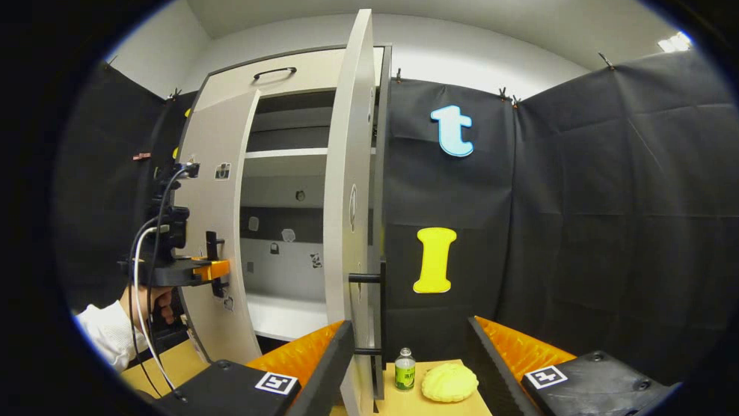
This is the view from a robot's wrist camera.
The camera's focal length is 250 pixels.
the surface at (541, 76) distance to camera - 96.6 cm.
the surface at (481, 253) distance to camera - 87.7 cm.
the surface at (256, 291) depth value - 71.4 cm.
